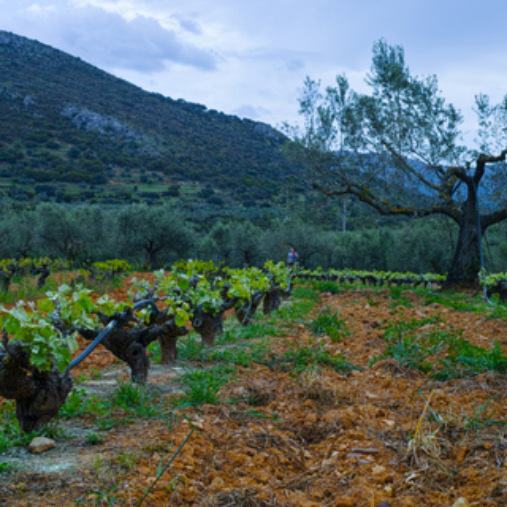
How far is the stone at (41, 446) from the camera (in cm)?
277.1
